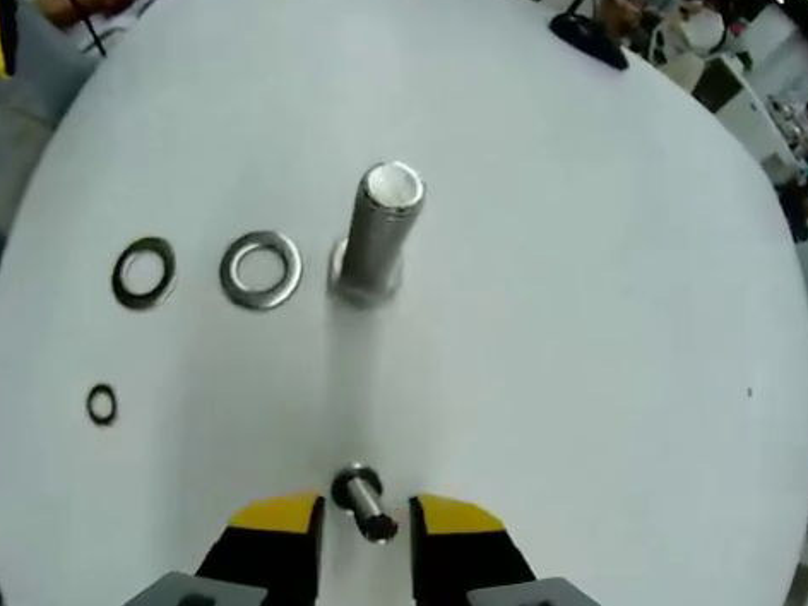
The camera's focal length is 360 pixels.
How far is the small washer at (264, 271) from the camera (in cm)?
15.6
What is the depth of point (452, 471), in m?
0.14
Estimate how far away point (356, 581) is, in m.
0.13
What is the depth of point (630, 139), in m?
0.21
